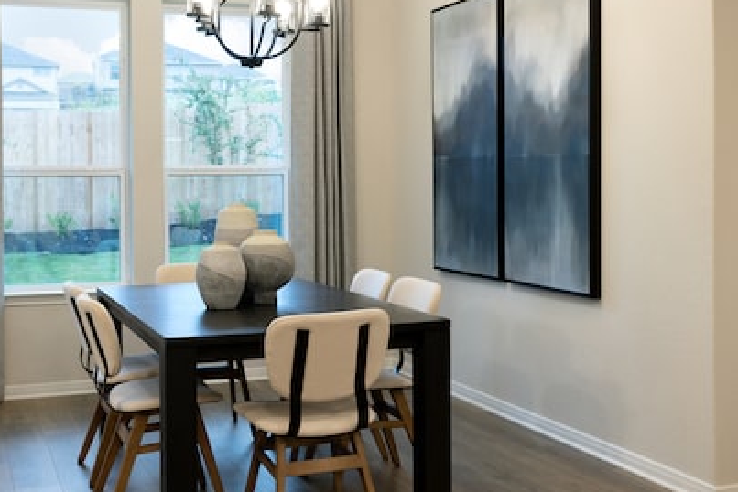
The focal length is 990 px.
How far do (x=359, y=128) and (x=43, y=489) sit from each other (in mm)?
3241

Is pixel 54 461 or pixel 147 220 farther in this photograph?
pixel 147 220

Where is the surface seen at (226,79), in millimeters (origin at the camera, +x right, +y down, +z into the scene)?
(-903, -1053, 6206)

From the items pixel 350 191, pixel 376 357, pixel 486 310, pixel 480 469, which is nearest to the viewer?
pixel 376 357

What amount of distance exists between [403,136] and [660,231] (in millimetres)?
2556

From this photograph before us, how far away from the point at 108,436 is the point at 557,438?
6.88ft

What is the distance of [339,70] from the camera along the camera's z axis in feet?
20.5

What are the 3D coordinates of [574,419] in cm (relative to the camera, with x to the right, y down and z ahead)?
(94, 79, 463)

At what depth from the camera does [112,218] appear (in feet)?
19.7

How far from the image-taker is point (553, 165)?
182 inches

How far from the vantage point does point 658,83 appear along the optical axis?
399 cm

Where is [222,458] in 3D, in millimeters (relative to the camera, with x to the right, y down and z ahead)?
(-656, 948, 4475)

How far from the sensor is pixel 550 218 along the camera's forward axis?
15.4ft

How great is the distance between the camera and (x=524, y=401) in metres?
5.04

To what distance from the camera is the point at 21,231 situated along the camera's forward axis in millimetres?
5827

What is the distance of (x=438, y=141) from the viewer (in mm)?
5747

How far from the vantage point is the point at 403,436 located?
4854mm

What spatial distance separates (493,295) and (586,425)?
3.22 feet

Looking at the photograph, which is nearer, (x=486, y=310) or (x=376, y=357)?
(x=376, y=357)

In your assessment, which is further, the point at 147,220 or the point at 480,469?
the point at 147,220

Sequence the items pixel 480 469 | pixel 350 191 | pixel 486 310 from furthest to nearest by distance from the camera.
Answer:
1. pixel 350 191
2. pixel 486 310
3. pixel 480 469

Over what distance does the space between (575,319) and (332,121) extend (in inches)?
91.3

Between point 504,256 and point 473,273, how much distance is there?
1.16 ft
